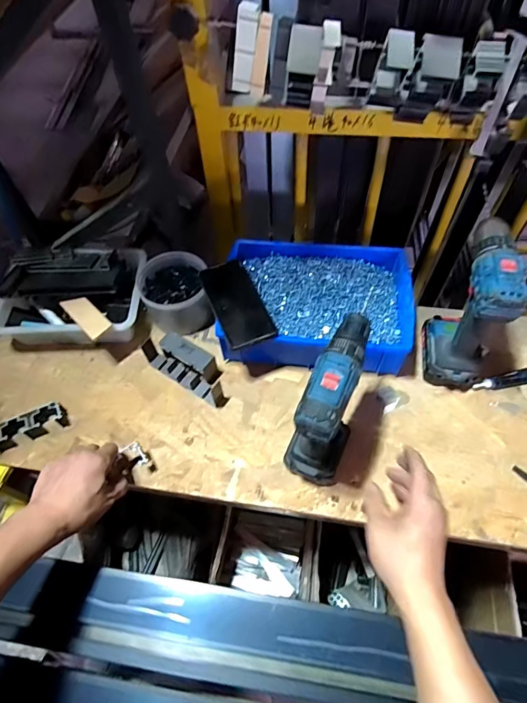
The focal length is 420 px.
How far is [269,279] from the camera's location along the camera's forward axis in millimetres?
691

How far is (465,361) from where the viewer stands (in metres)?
0.61

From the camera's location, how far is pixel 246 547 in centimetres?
105.8

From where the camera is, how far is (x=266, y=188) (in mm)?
856

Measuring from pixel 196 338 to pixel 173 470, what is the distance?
0.744 feet

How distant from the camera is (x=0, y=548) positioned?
39.8cm

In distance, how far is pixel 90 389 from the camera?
0.68 metres

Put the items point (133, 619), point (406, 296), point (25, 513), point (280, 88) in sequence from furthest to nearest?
point (406, 296) > point (280, 88) > point (133, 619) > point (25, 513)

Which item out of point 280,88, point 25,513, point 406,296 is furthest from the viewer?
point 406,296

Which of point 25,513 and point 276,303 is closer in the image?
point 25,513

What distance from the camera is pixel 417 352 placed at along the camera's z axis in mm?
685

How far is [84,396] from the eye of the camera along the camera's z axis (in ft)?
2.21

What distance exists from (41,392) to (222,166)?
1.632 ft

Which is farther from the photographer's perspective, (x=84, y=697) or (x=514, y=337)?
(x=514, y=337)

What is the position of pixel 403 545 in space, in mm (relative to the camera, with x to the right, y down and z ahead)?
(136, 188, 408)

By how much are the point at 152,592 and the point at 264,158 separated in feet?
2.42

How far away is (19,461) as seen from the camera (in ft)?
2.03

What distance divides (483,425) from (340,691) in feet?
1.29

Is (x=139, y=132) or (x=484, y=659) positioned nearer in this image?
(x=484, y=659)

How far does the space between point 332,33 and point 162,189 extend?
0.31m

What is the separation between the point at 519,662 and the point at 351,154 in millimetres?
793

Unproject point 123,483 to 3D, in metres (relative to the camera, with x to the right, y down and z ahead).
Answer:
(-0.181, 0.171, 0.543)

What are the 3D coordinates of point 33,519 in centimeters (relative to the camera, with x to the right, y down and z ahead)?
(-24.1, 17.7, 44.1)
